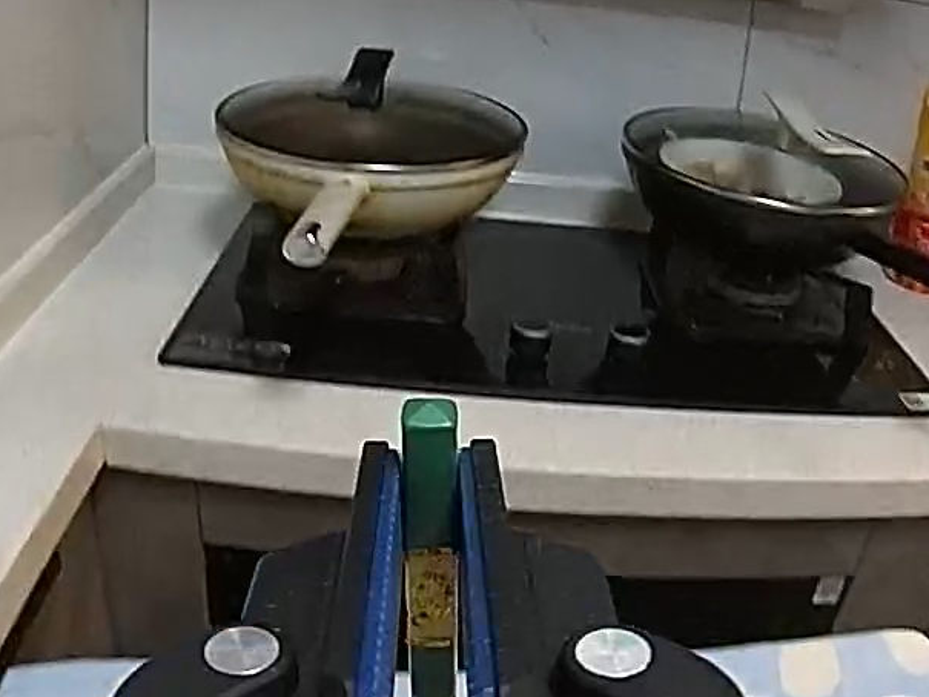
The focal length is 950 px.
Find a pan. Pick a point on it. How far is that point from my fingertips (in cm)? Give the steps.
Where the fingertips would meet: at (426, 467), depth ≈ 13.1 cm
Pan: at (361, 157), depth ≈ 89.3 cm
Ahead = object depth - fingertip depth = 89.3 - 13.1 = 76.2 cm
Right of the fingertips ≈ -6.3 cm
Down from the fingertips ≈ -9.5 cm
Total distance = √(ahead² + right² + down²) = √(76.2² + (-6.3)² + (-9.5)²) = 77.0 cm
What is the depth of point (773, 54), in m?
1.194
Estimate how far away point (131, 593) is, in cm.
79.7
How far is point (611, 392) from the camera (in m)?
0.833
